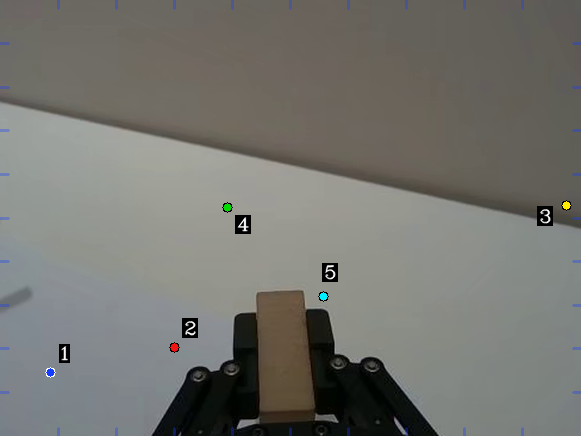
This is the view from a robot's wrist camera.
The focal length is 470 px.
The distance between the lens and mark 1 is 24.7 centimeters.
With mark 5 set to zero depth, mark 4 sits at 4.8 centimeters.
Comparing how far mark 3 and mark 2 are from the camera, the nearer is mark 2.
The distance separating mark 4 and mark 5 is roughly 9.8 centimeters.
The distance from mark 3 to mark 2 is 28.0 centimeters.
